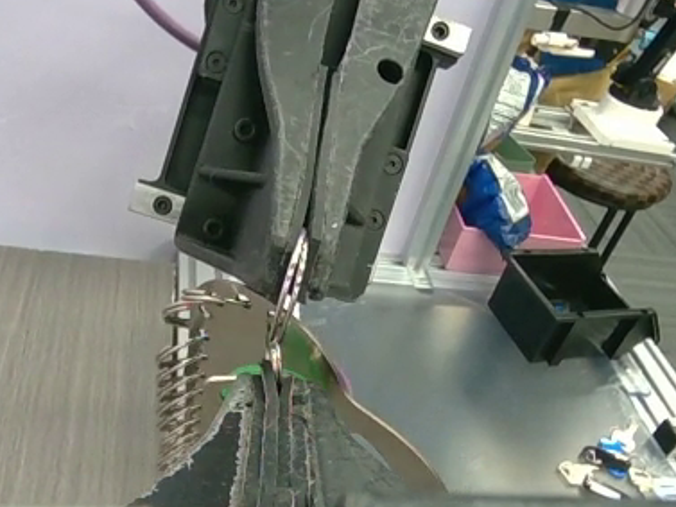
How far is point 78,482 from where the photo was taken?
539 mm

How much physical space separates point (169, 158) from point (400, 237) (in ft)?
2.25

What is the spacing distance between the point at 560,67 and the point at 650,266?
1.75 meters

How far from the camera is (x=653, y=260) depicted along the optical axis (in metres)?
2.88

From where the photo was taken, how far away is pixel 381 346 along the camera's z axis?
0.76m

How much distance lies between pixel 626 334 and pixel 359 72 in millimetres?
723

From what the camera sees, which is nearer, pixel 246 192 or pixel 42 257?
pixel 246 192

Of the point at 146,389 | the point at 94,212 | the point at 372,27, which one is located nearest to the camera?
the point at 372,27

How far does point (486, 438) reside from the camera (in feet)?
2.27

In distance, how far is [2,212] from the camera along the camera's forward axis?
0.77m

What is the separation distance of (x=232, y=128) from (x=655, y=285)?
279.9cm

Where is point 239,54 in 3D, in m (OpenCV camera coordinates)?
(-0.029, -0.057, 0.205)

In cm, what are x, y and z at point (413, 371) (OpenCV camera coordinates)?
(7.9, 12.6, 74.4)

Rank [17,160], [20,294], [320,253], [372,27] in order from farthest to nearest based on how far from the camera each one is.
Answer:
[17,160], [20,294], [372,27], [320,253]

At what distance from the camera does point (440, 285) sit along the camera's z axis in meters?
0.89

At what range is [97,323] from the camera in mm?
689

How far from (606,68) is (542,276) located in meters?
0.65

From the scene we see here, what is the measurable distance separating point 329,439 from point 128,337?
0.62 meters

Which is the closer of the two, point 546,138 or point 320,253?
point 320,253

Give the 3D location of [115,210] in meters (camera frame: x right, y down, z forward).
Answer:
(-0.255, -0.049, 0.798)

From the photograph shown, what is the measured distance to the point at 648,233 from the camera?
306.4cm

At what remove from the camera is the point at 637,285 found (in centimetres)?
268.2

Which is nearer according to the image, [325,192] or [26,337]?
[325,192]
